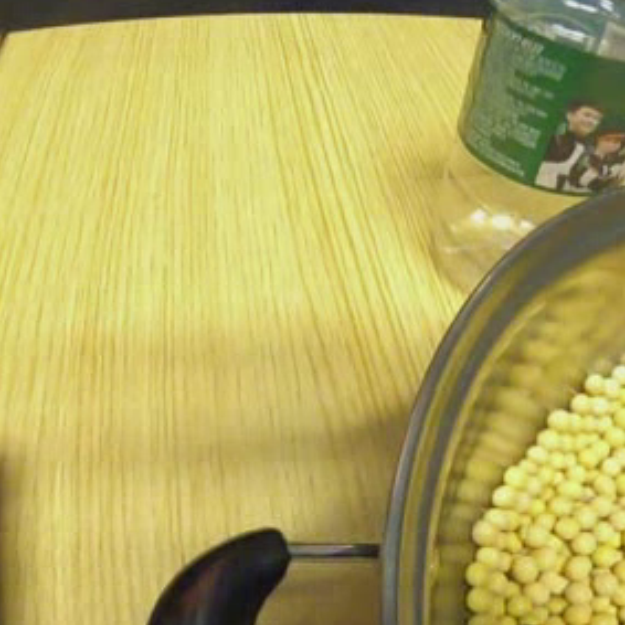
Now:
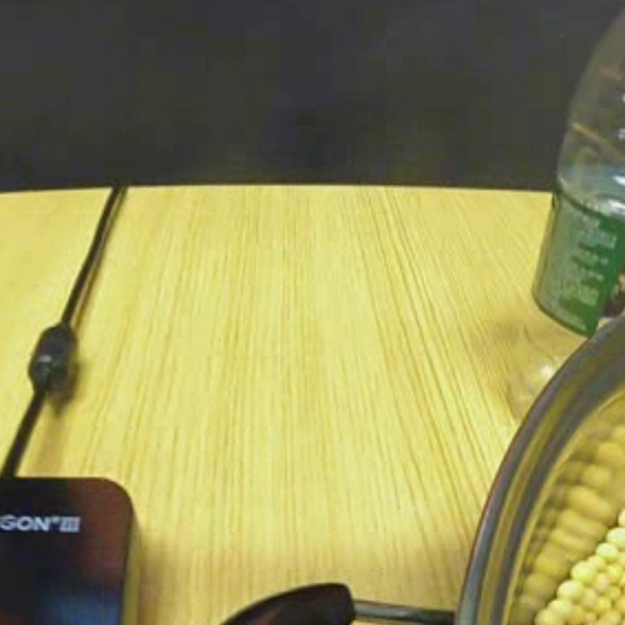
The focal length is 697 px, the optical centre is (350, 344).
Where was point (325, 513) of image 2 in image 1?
[211, 399]
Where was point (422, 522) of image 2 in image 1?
[326, 402]
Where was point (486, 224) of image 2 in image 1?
[410, 47]
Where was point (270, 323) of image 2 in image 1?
[153, 173]
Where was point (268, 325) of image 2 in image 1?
[150, 176]
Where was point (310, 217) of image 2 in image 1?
[206, 53]
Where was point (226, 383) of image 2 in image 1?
[99, 246]
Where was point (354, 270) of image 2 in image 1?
[252, 109]
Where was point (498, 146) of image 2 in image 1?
out of view
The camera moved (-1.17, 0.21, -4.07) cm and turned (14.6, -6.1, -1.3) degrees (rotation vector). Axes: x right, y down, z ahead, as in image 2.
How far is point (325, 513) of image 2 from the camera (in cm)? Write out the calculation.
Match in image 1: (211, 399)
Lens distortion: too large to triangulate
Depth ≈ 23.1 cm
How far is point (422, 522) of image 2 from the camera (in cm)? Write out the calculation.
Match in image 1: (326, 402)
Lens distortion: too large to triangulate
Depth ≈ 23.0 cm
